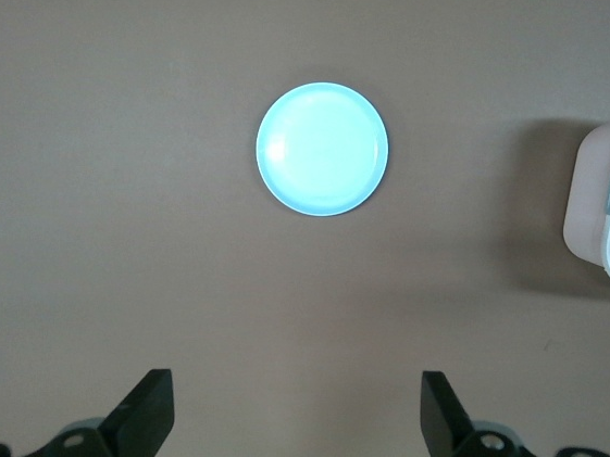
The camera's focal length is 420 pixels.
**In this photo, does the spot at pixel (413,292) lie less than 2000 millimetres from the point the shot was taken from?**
yep

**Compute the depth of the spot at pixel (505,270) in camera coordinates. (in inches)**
24.4 inches

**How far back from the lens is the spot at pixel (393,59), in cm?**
59.4 centimetres

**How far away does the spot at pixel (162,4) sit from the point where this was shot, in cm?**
60.2 centimetres

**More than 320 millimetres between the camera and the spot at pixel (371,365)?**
yep

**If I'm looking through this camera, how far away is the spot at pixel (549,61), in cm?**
58.4 centimetres

